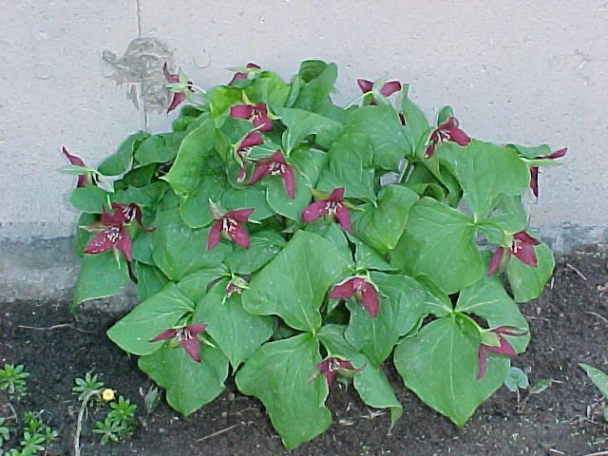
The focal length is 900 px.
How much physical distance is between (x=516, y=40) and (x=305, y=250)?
107cm

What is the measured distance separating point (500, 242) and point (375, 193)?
37cm

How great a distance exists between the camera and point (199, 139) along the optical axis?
2.06 metres

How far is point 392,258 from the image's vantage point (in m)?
2.12

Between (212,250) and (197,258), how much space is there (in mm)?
42

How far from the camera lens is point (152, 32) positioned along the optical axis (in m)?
2.60

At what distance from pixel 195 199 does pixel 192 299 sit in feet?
0.78

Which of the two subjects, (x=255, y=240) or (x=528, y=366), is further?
(x=528, y=366)

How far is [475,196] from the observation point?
211 centimetres

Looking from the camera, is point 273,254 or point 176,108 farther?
point 176,108

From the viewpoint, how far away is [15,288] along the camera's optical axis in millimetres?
2865

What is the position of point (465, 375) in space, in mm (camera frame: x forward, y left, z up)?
(2059, -368, -338)

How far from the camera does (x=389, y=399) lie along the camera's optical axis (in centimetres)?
208

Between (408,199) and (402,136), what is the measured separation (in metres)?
0.24

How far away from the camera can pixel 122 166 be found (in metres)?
2.35

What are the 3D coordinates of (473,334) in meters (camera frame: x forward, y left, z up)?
(2.05, -0.39, -0.24)

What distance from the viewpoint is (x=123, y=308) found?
9.21 feet

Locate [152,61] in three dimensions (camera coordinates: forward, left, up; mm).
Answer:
(2627, 442, 486)

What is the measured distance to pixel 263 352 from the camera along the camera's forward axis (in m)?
2.07

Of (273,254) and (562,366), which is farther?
(562,366)

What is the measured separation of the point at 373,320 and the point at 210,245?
1.35ft
